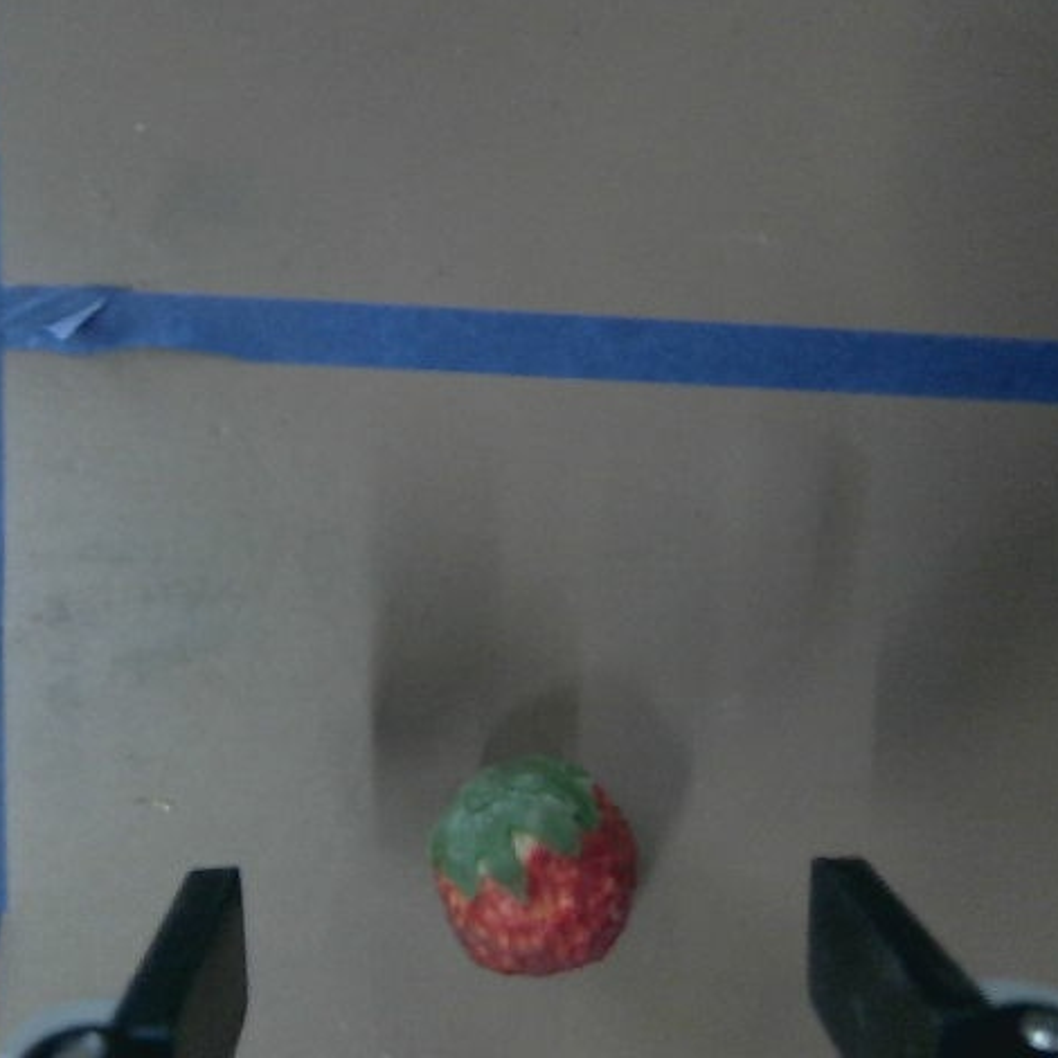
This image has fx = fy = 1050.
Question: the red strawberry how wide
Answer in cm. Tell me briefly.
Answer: A gripper closing on the red strawberry needs an opening of about 3.1cm.

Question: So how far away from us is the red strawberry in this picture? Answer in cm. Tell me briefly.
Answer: Seen from the camera, the red strawberry lies at a depth of 15.2cm.

